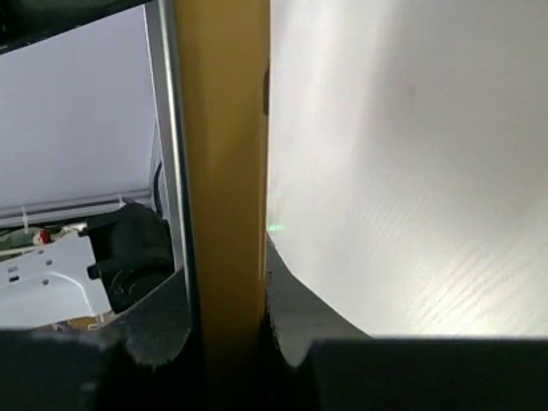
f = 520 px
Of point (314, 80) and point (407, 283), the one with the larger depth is point (314, 80).
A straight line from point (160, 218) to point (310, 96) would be twenty centimetres long.
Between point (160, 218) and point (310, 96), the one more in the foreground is point (310, 96).
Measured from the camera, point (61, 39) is sixty-one centimetres away.
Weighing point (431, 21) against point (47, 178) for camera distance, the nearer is point (431, 21).
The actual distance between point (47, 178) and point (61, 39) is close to twenty-four centimetres.
